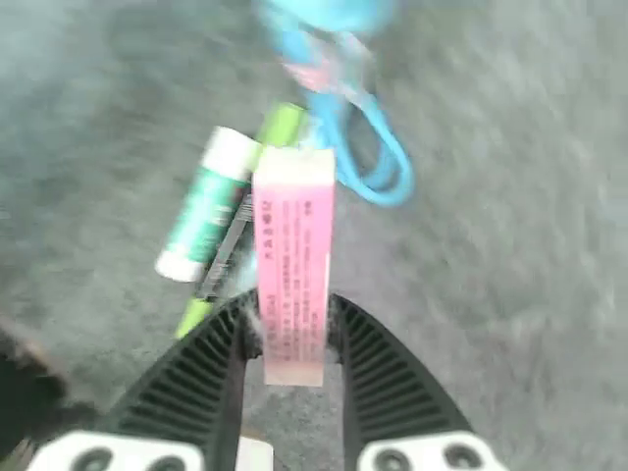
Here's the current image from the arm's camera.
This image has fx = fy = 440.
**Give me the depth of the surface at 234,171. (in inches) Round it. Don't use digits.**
Nine inches

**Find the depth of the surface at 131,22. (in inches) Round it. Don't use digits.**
Nine inches

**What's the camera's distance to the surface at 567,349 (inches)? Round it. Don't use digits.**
Eleven inches

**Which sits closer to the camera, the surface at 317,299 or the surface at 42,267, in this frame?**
The surface at 317,299

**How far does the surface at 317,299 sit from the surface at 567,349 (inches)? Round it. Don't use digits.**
Nine inches

